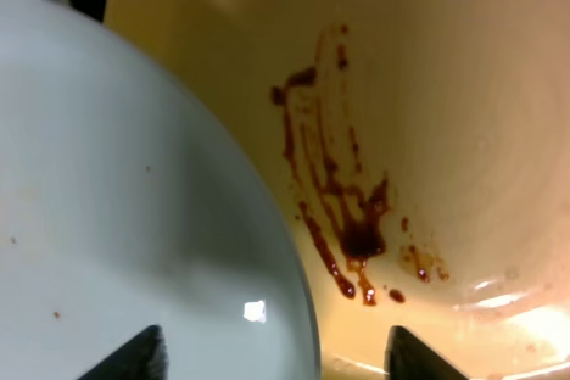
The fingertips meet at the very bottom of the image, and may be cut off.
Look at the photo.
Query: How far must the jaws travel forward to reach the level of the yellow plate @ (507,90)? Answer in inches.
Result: The yellow plate @ (507,90) is 1.3 in ahead.
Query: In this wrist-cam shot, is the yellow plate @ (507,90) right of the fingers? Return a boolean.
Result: True
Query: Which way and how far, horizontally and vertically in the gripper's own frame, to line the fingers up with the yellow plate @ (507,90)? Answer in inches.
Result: The gripper should go 2.4 in to the right and 2.3 in up.
